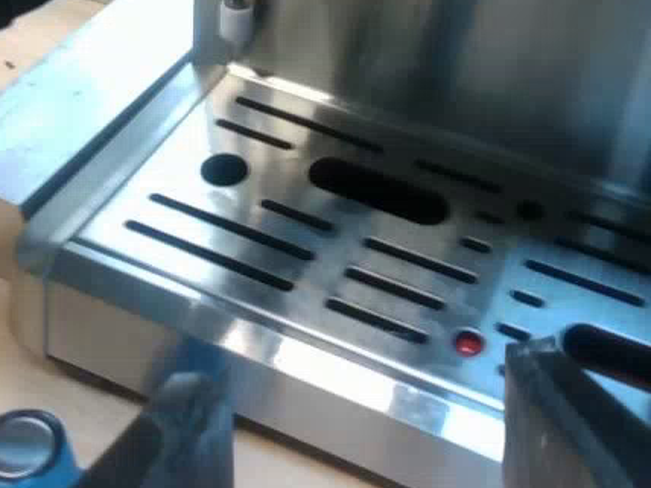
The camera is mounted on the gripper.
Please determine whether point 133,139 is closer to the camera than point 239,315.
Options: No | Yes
No
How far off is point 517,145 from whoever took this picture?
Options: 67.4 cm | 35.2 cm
35.2 cm
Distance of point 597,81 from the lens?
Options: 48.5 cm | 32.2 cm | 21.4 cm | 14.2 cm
32.2 cm
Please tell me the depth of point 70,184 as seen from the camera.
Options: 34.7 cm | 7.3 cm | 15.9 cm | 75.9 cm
34.7 cm
